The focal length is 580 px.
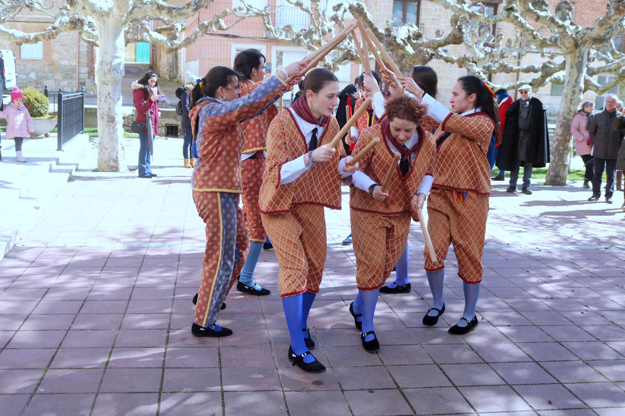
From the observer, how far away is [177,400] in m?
3.13

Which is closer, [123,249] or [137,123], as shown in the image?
[123,249]

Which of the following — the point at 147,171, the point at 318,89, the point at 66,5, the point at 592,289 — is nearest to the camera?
the point at 318,89

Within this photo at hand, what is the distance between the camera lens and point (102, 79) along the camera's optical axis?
10445 mm

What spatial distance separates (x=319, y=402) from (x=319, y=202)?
3.85 feet

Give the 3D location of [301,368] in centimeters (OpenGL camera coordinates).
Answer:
(-6, -97, -354)

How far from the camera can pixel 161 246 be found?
609 centimetres

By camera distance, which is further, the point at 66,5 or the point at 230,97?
the point at 66,5

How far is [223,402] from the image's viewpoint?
10.3 ft

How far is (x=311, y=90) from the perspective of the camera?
11.4 ft

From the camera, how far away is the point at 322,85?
344 cm

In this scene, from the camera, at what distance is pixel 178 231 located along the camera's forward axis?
6797 millimetres

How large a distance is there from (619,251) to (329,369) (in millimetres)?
4730

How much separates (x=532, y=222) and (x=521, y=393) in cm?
530

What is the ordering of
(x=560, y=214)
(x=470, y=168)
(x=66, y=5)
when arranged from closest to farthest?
1. (x=470, y=168)
2. (x=560, y=214)
3. (x=66, y=5)

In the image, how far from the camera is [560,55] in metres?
17.5

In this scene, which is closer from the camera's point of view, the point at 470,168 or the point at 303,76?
the point at 470,168

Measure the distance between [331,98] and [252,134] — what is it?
148 centimetres

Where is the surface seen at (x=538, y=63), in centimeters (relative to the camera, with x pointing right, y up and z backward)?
(1228, 789, -3178)

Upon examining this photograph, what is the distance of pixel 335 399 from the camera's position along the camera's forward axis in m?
3.23

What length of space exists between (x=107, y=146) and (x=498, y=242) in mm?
7179

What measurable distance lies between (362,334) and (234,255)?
102 centimetres
